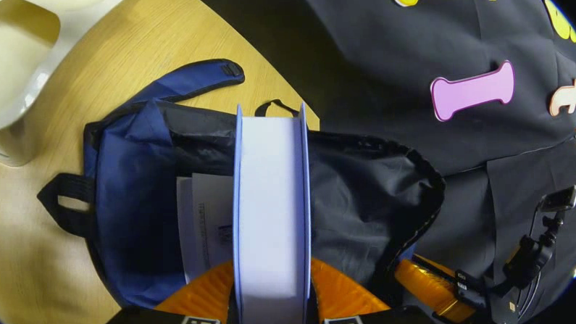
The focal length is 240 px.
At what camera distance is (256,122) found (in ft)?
0.41

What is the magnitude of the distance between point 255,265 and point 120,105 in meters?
0.22

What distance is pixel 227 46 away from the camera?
1.239ft

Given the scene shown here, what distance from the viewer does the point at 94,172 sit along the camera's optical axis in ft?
0.51

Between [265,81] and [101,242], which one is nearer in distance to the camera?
[101,242]

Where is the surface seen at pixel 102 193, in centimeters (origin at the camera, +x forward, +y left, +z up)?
(15.2, 16.3, -3.2)

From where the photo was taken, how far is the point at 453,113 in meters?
0.51

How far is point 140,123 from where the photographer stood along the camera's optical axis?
19.3 centimetres

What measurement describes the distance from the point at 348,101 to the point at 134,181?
55.4cm

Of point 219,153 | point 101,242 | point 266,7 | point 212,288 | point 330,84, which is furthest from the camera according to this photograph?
point 330,84

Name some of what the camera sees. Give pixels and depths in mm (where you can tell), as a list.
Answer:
- open blue schoolbag (135,205): 177 mm
- cream bookshelf (54,8)
- white-covered book (272,227): 109 mm

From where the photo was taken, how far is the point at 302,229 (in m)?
0.11

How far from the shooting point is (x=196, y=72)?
11.60 inches

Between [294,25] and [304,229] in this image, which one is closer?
[304,229]

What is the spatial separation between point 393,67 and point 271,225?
50.0cm

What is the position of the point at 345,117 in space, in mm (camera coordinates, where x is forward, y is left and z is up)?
(662, -172, 153)

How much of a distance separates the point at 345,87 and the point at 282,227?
51.8 cm

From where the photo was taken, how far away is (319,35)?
1.296ft
